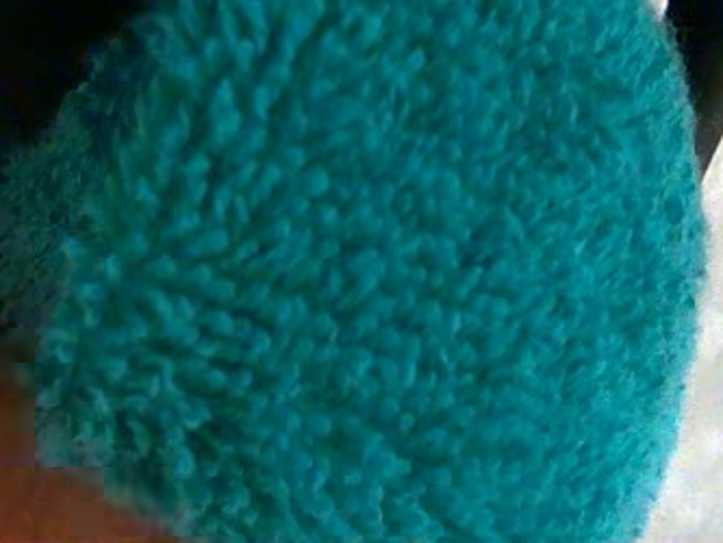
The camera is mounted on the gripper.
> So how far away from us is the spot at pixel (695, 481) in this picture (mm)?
Somewhere near 462mm.
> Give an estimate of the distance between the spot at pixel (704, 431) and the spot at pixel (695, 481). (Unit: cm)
Somewhere around 2.7cm.
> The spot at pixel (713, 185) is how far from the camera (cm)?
Roughly 46.7cm.
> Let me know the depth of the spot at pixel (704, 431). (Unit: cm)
I'd estimate 46.2cm.
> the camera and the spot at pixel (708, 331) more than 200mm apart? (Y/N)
Y
